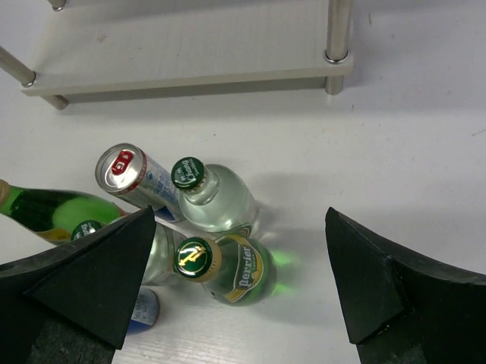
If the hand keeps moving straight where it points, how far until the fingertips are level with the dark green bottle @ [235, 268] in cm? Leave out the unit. 1.0
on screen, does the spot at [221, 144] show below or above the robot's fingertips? above
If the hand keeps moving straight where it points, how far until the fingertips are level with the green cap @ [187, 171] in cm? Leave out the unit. 6.9
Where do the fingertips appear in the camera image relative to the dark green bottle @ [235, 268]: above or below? above
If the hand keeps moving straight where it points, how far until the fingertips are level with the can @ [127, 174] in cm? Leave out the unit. 10.4
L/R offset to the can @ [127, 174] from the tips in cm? 11.2 left
